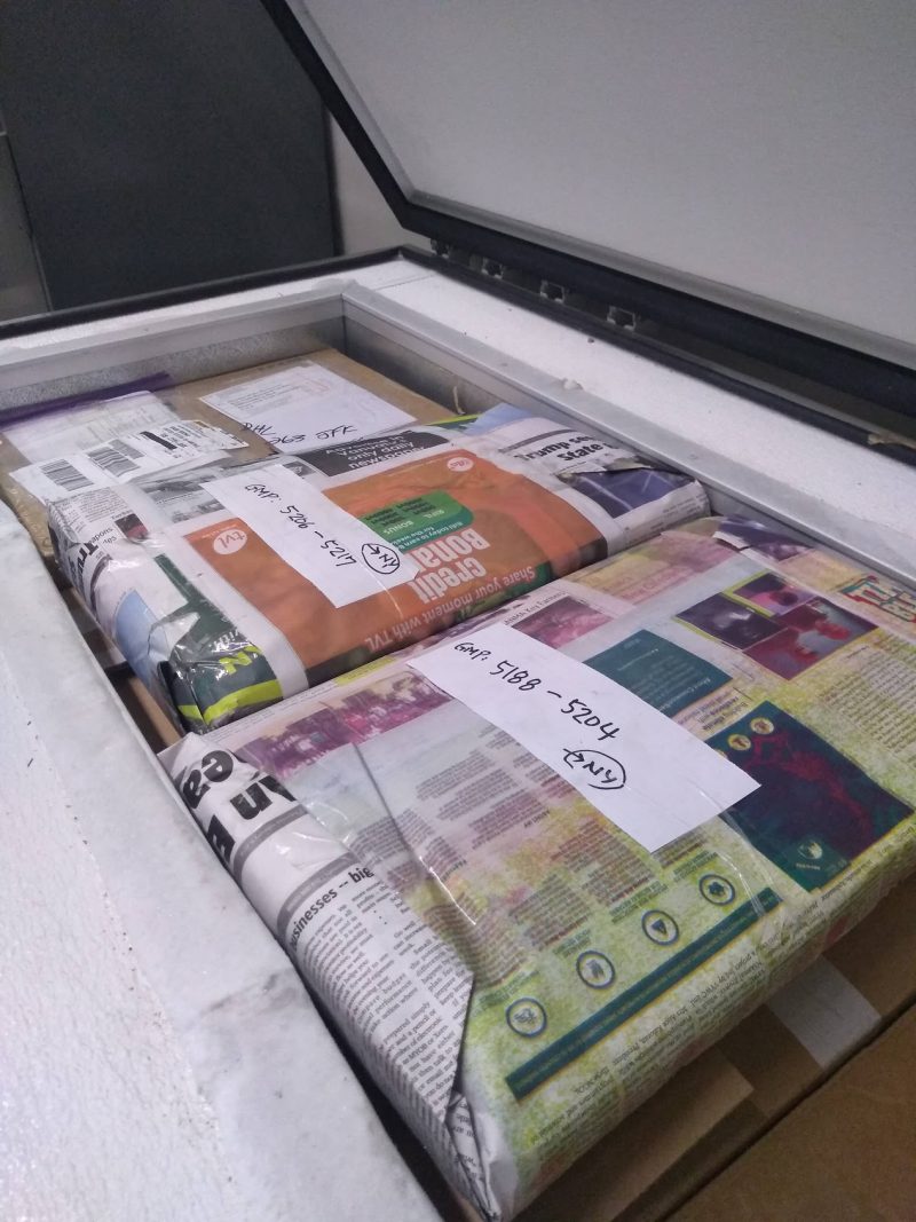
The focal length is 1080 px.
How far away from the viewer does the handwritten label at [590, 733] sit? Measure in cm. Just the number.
57
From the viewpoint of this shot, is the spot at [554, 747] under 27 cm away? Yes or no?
No
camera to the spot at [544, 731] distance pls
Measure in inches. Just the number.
22
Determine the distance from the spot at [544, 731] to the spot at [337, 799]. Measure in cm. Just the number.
11
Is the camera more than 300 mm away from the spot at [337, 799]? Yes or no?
Yes
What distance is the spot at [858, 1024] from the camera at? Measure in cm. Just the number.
55
